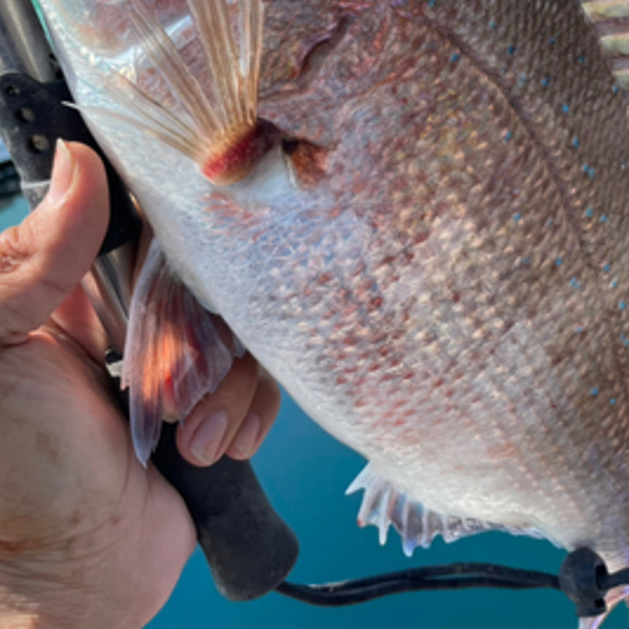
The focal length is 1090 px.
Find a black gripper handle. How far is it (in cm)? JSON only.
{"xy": [203, 488], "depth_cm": 27.9}
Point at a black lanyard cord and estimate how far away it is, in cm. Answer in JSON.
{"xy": [474, 573], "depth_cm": 29.3}
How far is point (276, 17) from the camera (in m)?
0.229
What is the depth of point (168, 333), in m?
0.249
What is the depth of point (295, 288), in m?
0.237
